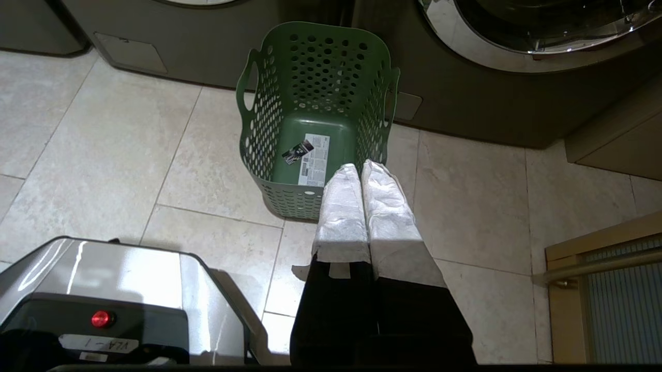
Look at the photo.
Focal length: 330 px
the surface at 45,27 z distance from camera (centimeters): 91
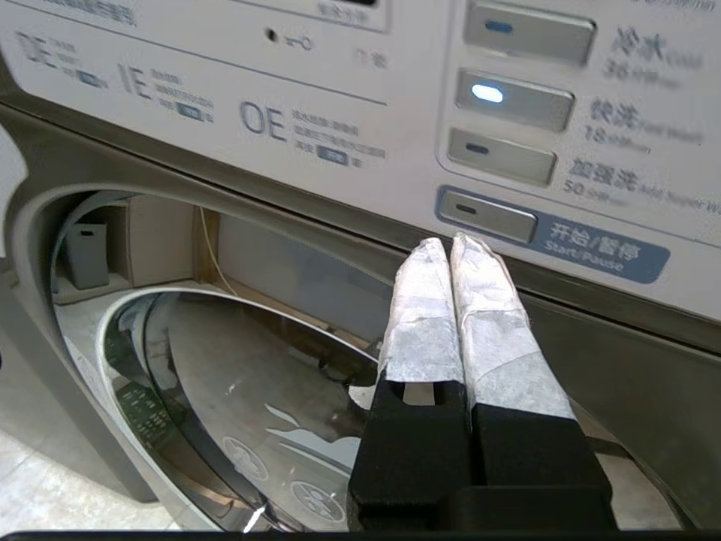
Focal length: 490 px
the surface at 438,207 z distance from camera (centimeters): 15
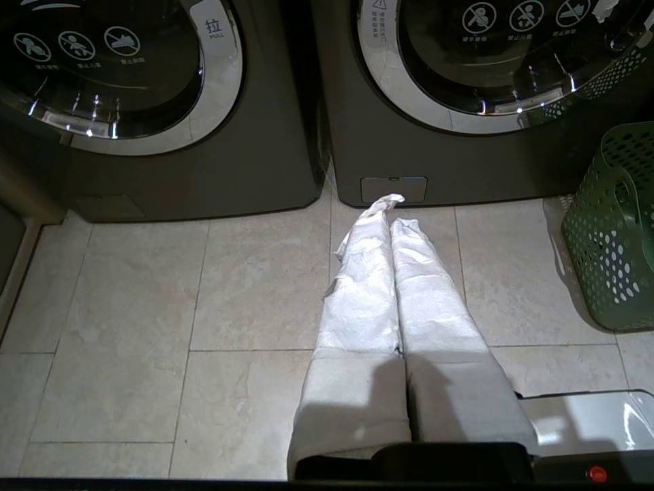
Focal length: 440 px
the surface at 278,24 z distance from camera (centimeters): 75
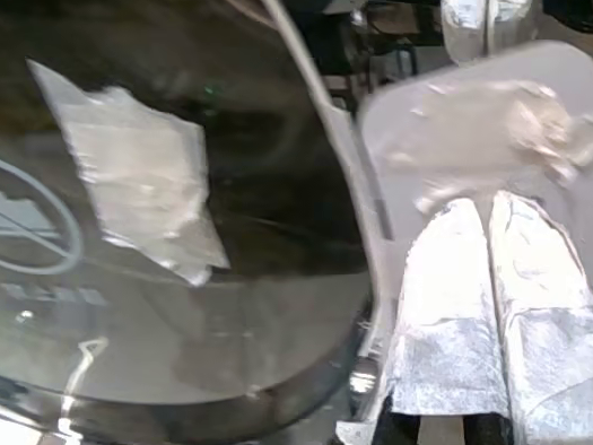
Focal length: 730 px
the surface at 242,293 z distance from camera (centimeters): 25
